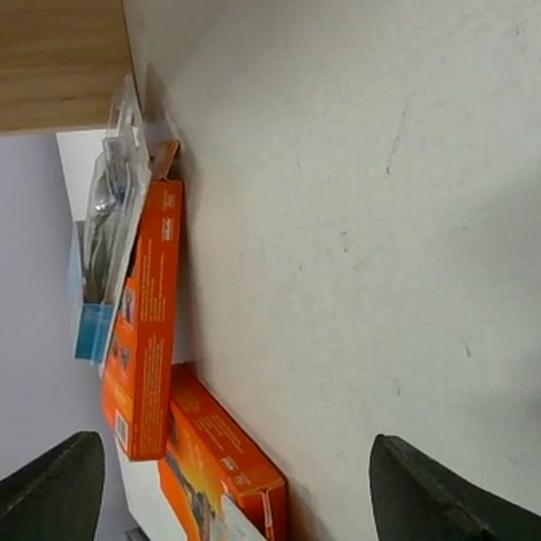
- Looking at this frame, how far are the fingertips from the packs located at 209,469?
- It measures 20.0 cm.
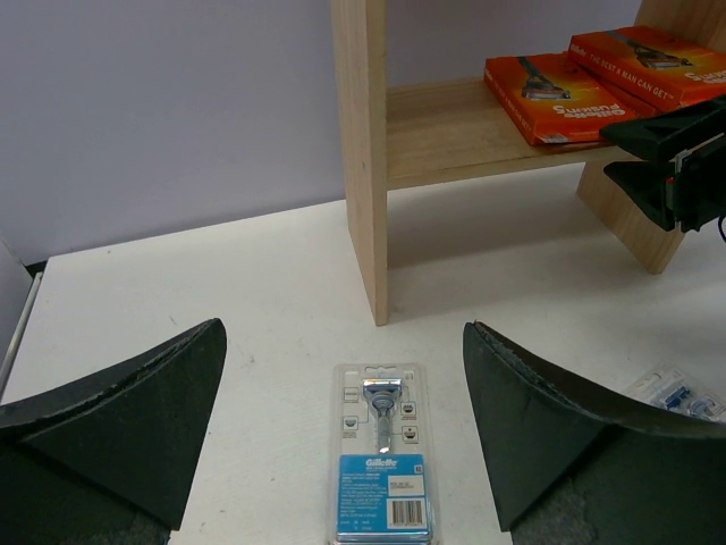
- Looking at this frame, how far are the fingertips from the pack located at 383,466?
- It measures 31.0 cm.
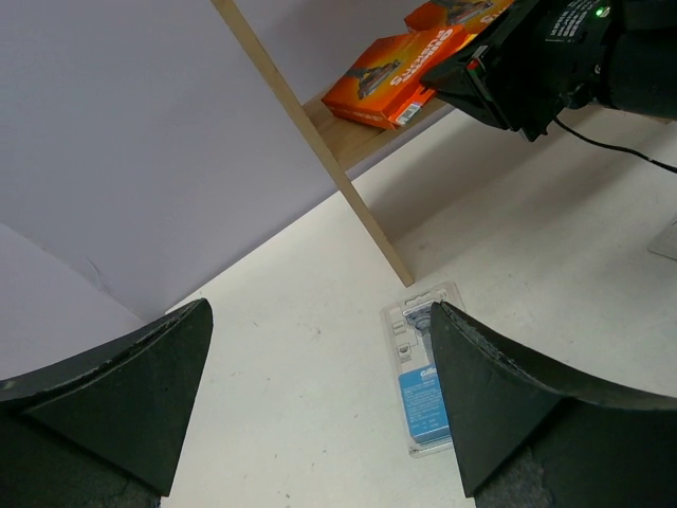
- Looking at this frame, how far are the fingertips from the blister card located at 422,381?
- It measures 32.7 cm.
